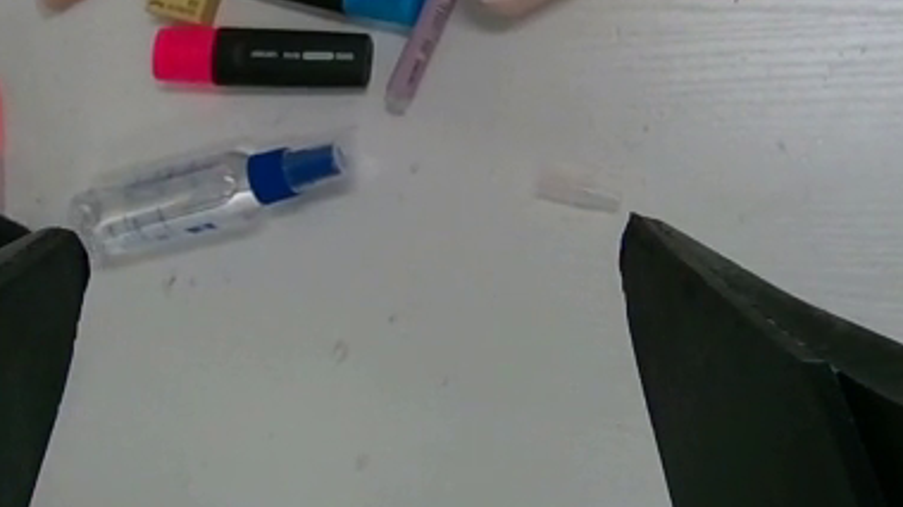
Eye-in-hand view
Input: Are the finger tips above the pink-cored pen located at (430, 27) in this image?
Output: No
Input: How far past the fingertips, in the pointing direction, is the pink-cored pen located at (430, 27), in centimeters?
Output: ~20.7 centimeters
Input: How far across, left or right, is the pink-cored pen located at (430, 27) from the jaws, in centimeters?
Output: Right: 2.6 centimeters
